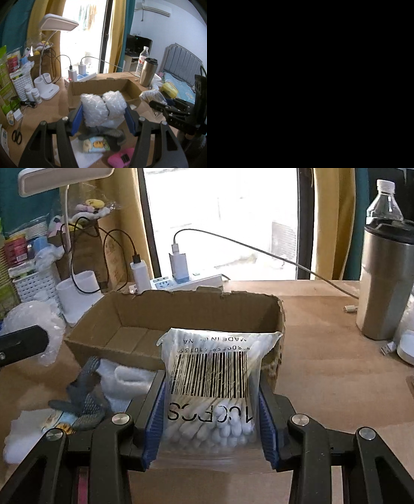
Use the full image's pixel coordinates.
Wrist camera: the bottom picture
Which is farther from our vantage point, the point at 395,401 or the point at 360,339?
the point at 360,339

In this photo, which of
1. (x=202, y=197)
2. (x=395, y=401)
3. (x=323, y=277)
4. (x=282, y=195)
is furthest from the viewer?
(x=202, y=197)

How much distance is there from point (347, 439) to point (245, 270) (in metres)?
2.20

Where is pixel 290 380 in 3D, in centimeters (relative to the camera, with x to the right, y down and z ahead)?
(9.8, 5.3, 25.5)

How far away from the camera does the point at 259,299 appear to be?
284 mm

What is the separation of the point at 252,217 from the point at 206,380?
1813 mm

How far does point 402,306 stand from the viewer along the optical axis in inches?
9.02

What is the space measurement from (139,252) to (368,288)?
1.808ft

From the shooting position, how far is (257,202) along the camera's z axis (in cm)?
147.6

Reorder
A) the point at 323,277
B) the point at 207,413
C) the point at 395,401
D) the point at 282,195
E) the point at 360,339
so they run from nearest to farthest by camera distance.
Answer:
the point at 207,413 < the point at 395,401 < the point at 360,339 < the point at 323,277 < the point at 282,195

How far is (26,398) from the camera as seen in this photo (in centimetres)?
26.0

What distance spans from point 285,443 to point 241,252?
227.0cm

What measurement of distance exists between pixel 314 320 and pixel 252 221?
1587 mm

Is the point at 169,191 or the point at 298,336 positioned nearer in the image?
the point at 298,336

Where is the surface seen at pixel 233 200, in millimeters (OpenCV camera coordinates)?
(202, -1031, 1548)

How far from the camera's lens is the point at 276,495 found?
0.507ft

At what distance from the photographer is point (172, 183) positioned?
1.63 meters

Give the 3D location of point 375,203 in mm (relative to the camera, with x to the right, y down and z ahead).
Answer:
(285, -214, 260)

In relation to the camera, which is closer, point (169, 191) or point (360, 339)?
point (360, 339)

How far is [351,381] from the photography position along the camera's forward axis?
23.3 centimetres

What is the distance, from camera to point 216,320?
31.8 centimetres

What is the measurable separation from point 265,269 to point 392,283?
2.02 metres

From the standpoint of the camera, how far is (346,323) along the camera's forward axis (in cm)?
31.8
